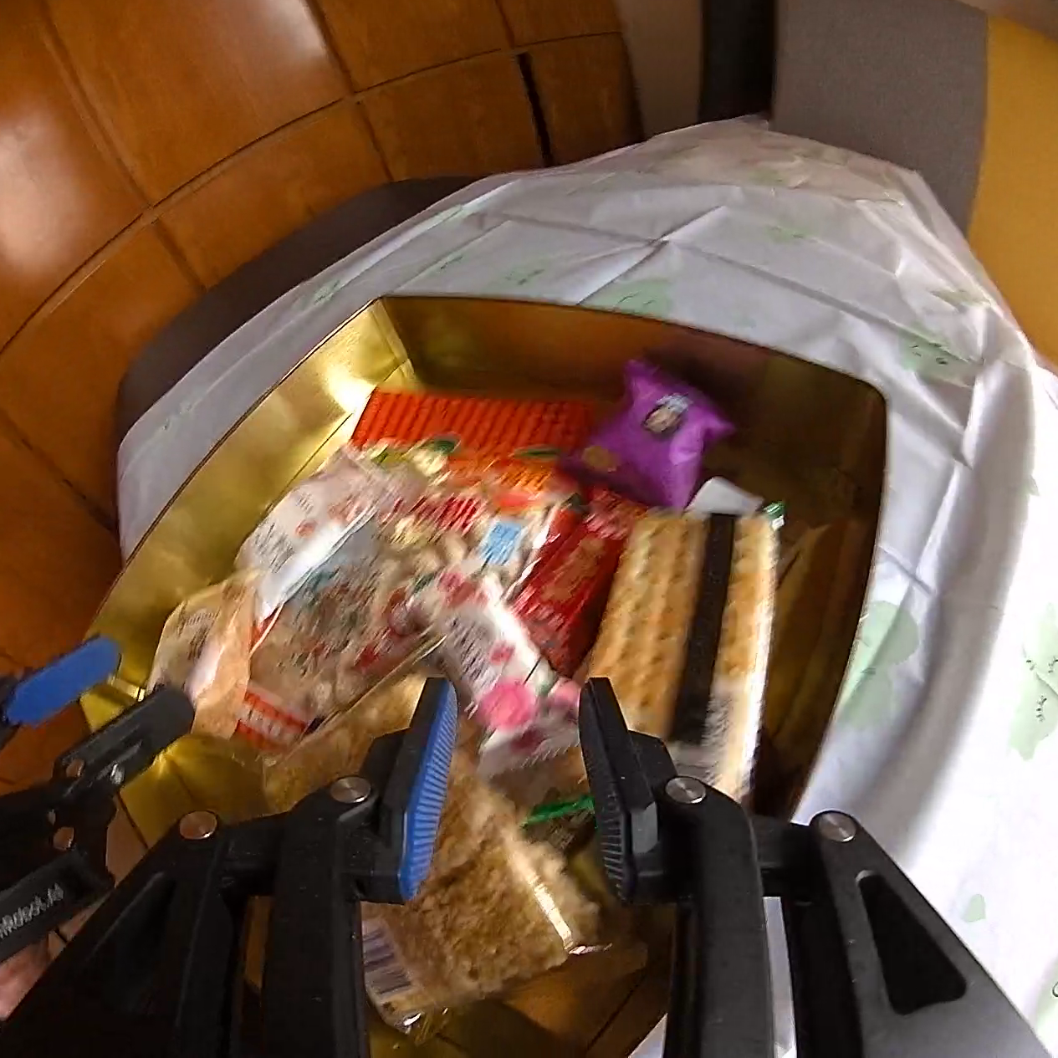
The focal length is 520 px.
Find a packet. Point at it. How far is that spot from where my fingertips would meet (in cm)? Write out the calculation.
Where the fingertips would meet: pixel (520, 696), depth ≈ 12.9 cm
Packet: pixel (646, 452), depth ≈ 18.8 cm
Forward = object depth - fingertip depth = 18.8 - 12.9 = 5.9 cm
Right of the fingertips ≈ 4.8 cm
Down from the fingertips ≈ -7.5 cm
Total distance = √(forward² + right² + down²) = √(5.9² + 4.8² + (-7.5)²) = 10.7 cm
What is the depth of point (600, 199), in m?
0.392
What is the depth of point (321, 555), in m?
0.224
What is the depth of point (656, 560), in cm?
15.2
